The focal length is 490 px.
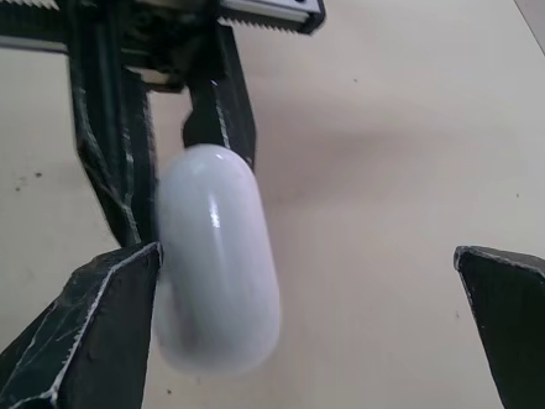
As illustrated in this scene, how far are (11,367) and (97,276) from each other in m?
0.019

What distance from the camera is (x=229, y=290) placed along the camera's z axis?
103 millimetres

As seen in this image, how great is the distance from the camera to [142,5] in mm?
135

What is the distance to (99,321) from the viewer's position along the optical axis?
7.0cm

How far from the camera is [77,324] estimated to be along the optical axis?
6.7 centimetres

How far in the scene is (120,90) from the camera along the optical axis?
0.406 feet

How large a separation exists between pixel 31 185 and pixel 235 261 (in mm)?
123

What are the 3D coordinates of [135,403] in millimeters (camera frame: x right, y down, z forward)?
(-23, 34, 81)

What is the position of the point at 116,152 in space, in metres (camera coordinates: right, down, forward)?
(-0.037, -0.012, 0.116)

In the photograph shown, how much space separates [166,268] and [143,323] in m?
0.019

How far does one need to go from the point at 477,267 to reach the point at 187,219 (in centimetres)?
6.0

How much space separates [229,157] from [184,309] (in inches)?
1.41

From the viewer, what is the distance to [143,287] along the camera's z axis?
0.092 metres

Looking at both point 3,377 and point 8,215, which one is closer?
point 3,377

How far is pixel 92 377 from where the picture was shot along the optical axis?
2.62 inches

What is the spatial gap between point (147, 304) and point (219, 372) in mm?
27

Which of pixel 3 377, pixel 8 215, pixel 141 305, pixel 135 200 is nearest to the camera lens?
pixel 3 377

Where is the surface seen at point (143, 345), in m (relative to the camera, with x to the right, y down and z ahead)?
(-0.024, 0.026, 0.089)

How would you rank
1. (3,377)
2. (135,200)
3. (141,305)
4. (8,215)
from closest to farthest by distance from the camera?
1. (3,377)
2. (141,305)
3. (135,200)
4. (8,215)

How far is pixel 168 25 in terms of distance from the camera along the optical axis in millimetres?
147

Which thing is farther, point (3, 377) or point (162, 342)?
point (162, 342)

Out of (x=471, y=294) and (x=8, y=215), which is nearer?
(x=471, y=294)

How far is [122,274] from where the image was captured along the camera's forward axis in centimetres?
8.2
